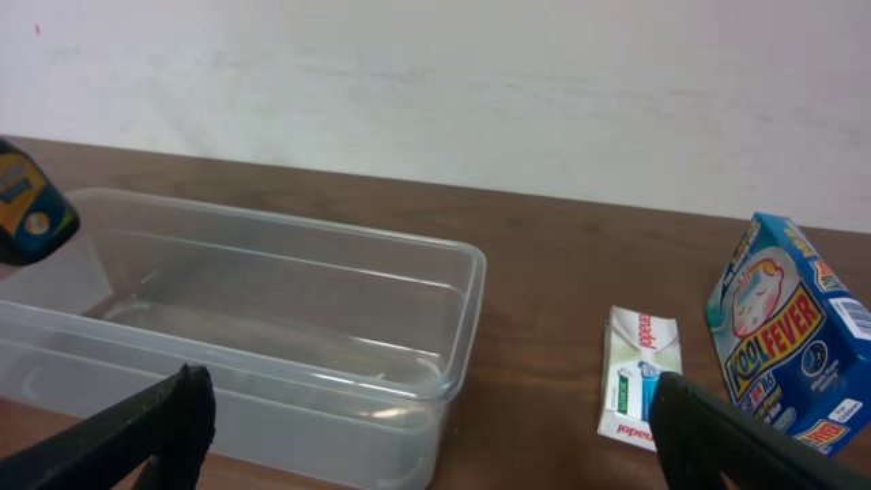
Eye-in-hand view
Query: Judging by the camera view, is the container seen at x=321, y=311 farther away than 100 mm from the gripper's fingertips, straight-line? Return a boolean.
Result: True
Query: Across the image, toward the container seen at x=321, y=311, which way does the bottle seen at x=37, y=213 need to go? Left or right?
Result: Right.
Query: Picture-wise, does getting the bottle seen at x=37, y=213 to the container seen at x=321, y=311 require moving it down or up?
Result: Down.
